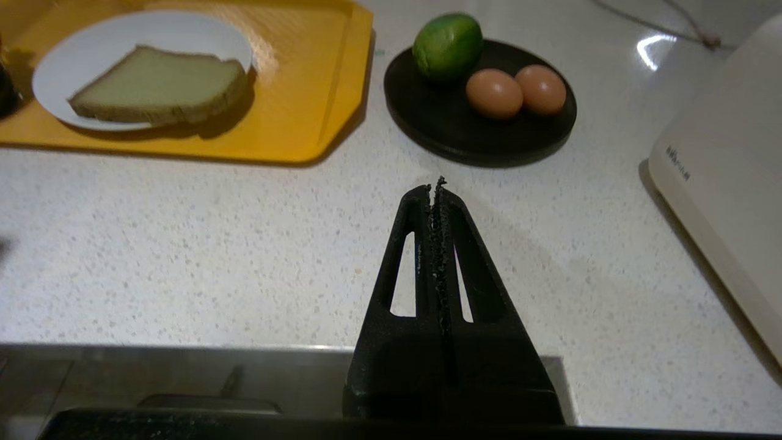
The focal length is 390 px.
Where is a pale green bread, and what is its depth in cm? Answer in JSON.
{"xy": [164, 87], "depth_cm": 36.4}
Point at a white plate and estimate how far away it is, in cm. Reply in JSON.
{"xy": [178, 31], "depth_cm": 44.5}
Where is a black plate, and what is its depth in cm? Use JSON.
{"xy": [435, 117], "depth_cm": 38.9}
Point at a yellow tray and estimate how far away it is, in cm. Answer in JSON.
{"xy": [308, 35], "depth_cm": 47.8}
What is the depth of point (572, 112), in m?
0.401
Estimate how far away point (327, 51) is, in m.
0.463
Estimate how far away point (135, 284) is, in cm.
28.5
